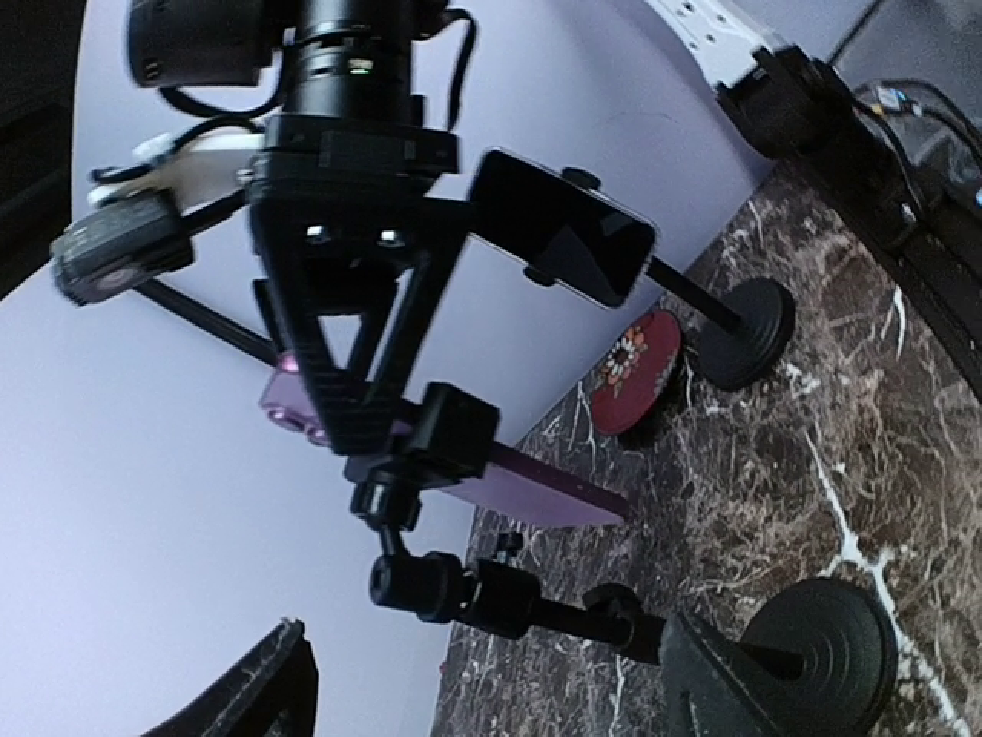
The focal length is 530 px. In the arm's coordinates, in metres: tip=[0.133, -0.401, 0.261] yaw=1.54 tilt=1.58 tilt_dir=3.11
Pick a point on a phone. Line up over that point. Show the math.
Phone: pixel (588, 244)
Spot straight below the gripper: (933, 730)
Gap right in the image ≈ 0.057 m (as if seen from straight overhead; perspective puts the point's pixel left of the landing spot)
Gap up in the image ≈ 0.312 m
Image right, in the arm's axes = (cos(yaw), sin(yaw)) = (cos(1.54), sin(1.54)) = (0.031, 1.000)
Image up, in the arm's axes = (-sin(yaw), cos(yaw)) = (-1.000, 0.031)
Move = gap right × image right + gap up × image up = 0.057 × (0.031, 1.000) + 0.312 × (-1.000, 0.031) = (-0.310, 0.067) m
Goal = tip + move = (0.133, -0.401) + (-0.310, 0.067) = (-0.177, -0.334) m
Length of the move = √((-0.310)² + 0.067²) = 0.317 m
Lined up before the move (within 0.02 m)? 0.317 ≥ 0.02, so no
